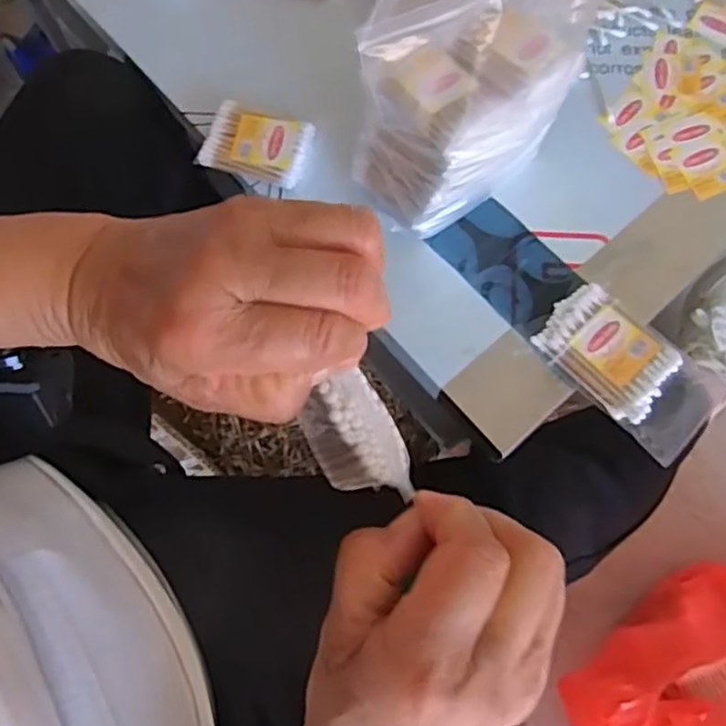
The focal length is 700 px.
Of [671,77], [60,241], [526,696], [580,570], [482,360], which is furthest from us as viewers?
[580,570]

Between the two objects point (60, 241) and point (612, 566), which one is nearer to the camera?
point (60, 241)

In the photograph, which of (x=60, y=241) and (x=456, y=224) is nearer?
(x=60, y=241)

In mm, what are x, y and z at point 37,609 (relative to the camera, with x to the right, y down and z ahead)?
(-125, 93, 277)

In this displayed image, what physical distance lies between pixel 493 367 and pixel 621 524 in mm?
256

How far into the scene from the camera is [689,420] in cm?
43.7

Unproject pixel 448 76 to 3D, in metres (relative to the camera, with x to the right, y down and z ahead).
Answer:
(0.049, -0.163, 0.387)

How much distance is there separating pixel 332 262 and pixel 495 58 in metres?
0.221

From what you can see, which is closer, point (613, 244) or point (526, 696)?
point (526, 696)

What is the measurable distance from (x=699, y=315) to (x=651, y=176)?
1.208 feet

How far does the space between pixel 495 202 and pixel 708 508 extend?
1.925 ft

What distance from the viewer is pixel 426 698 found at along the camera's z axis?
8.49 inches

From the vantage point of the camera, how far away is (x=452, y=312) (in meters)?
0.480

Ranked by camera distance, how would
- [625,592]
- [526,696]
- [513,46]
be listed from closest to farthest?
[526,696] < [513,46] < [625,592]

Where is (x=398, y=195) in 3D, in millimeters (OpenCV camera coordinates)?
(23, -111, 455)

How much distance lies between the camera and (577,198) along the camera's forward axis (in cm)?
49.8

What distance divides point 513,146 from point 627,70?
20.0 cm

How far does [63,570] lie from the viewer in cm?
29.0

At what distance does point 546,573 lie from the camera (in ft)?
0.784

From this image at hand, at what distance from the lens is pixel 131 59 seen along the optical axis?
0.539m

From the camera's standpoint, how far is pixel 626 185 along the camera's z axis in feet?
1.640

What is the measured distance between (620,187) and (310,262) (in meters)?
0.354

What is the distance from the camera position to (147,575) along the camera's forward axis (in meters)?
0.325
